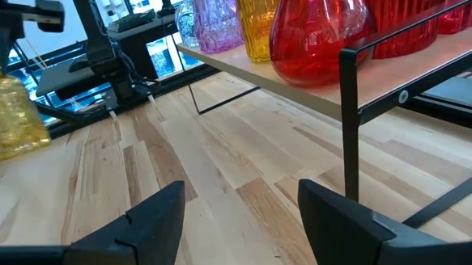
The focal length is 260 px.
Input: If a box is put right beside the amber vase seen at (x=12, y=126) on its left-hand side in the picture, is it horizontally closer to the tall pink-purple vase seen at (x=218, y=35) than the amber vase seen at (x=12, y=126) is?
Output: no
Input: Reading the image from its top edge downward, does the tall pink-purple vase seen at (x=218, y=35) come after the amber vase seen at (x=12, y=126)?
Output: no
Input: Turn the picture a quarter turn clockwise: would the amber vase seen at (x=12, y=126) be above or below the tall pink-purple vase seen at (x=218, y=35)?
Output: above
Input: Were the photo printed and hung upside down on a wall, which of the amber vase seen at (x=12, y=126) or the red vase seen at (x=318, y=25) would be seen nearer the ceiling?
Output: the amber vase
